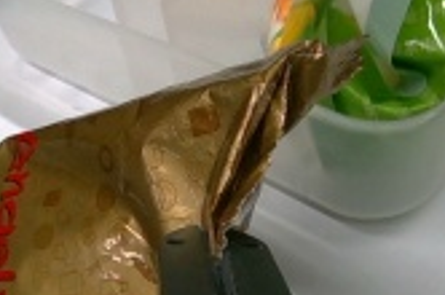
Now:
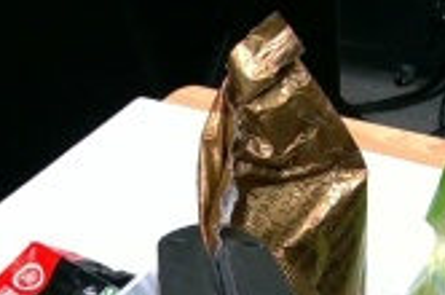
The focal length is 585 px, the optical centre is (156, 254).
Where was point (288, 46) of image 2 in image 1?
out of view
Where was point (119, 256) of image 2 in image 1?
out of view
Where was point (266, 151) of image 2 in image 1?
out of view
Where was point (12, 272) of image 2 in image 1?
out of view
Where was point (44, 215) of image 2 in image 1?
out of view
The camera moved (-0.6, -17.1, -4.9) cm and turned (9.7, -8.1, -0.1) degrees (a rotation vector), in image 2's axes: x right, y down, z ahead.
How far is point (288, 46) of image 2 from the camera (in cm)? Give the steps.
Same point in image 1: out of view, so can't triangulate
Depth by eye ≈ 11.0 cm
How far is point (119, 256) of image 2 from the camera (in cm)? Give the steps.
Same point in image 1: out of view, so can't triangulate
Depth by eye ≈ 50.0 cm
